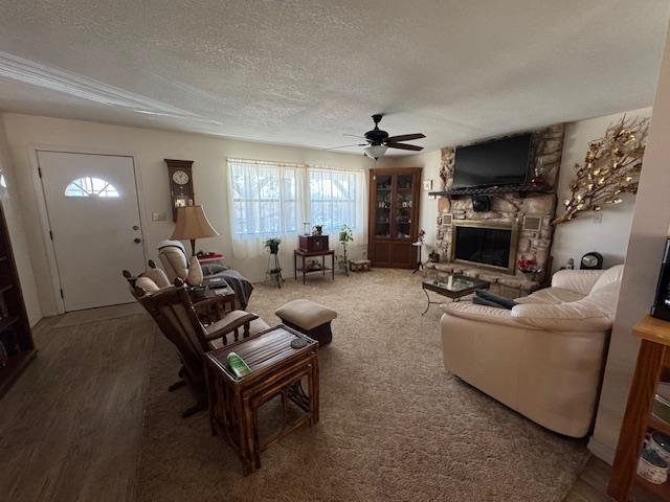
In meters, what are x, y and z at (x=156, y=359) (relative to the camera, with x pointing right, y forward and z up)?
(-1.65, 2.53, -1.00)

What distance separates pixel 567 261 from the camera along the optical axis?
372 cm

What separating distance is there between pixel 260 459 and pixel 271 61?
2.58 m

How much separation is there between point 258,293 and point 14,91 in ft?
10.7

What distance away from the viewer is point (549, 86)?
7.97 ft

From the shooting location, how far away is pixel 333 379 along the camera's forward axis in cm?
222

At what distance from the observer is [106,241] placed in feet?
12.0

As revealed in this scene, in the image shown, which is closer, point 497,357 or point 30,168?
point 497,357

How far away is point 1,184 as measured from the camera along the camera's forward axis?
2877mm

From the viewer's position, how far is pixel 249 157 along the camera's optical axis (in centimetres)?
457

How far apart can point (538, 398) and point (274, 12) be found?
272 cm

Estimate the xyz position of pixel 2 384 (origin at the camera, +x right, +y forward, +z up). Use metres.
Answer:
(-2.49, 2.05, -1.00)

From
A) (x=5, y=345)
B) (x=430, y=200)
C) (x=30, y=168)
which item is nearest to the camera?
(x=5, y=345)

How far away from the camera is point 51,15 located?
4.91 feet

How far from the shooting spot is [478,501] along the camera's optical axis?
51.3 inches

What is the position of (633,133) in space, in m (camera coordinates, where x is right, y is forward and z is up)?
(3.37, 3.09, 1.33)

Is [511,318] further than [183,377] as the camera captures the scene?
No

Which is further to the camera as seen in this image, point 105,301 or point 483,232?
point 483,232

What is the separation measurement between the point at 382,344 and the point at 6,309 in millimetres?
3520

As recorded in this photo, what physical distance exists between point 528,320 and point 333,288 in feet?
10.5

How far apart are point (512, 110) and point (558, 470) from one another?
328 cm

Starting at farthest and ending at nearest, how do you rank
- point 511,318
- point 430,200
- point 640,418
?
point 430,200
point 511,318
point 640,418

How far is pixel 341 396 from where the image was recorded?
2.01 m
